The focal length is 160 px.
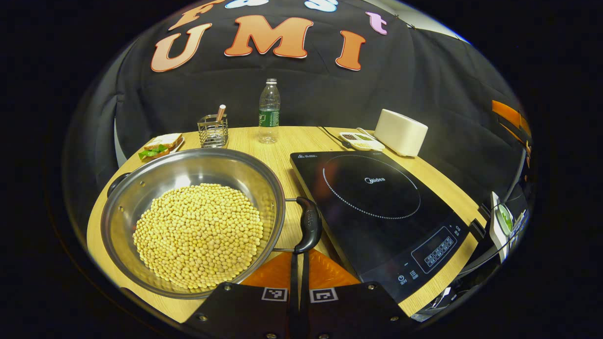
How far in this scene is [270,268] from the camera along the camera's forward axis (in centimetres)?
9.2

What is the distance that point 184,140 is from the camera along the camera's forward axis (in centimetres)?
45.5

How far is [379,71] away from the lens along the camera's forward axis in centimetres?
64.0

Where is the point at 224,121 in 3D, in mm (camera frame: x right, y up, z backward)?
(-204, 146, -365)

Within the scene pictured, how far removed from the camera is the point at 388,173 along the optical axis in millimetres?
294

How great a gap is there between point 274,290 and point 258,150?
0.415 m

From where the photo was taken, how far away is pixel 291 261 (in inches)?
4.13

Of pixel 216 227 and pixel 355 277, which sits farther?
pixel 216 227

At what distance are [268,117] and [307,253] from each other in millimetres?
418

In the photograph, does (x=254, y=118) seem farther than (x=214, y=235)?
Yes

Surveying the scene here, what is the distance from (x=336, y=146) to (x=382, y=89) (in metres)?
0.607

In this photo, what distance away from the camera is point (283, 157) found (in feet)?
1.374

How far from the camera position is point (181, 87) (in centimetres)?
46.3

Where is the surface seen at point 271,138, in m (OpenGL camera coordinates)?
(-0.094, 0.109, -0.479)

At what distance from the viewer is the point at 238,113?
0.646m

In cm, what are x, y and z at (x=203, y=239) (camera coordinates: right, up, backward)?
(-13.0, -10.6, -16.1)

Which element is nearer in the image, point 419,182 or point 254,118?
point 419,182

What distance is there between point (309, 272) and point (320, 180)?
17.3 cm

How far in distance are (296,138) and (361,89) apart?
0.526 metres

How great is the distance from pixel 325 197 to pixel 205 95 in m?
0.707

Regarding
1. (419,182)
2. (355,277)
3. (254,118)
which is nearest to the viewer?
(355,277)

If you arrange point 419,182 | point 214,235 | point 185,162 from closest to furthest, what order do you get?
point 214,235 → point 185,162 → point 419,182

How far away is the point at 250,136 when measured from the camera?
526mm
